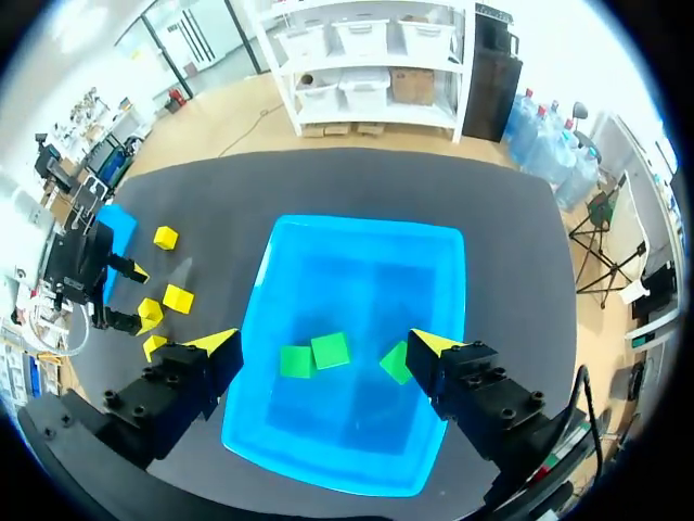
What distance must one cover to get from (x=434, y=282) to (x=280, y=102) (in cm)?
227.5

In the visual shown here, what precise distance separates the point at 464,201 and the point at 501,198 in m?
0.065

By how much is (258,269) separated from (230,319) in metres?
0.074

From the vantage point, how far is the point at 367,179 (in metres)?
0.306

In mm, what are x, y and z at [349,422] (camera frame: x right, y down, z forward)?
(17, 169, 183)

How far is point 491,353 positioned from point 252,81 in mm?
3530

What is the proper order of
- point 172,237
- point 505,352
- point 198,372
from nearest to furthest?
point 198,372, point 505,352, point 172,237

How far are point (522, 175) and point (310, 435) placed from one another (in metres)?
0.461

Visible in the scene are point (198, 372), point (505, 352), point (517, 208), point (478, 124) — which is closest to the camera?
point (198, 372)

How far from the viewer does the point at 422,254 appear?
0.208m

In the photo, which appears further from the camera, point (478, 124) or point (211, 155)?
point (211, 155)

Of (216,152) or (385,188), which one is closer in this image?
(385,188)

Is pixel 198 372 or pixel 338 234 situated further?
pixel 338 234

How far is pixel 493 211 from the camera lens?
0.812 ft

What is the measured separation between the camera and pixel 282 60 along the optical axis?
6.785 ft

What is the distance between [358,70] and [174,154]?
7.100ft

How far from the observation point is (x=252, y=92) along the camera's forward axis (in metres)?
2.158

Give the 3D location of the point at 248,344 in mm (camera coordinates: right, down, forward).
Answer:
(-72, 78, 175)

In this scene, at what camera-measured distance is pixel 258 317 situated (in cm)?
18.9

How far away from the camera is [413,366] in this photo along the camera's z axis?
9.9cm

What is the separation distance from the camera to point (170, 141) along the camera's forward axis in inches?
87.19

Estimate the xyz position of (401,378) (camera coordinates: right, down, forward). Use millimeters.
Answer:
(57, 104, 164)

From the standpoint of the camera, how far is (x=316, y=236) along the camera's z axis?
22.0cm
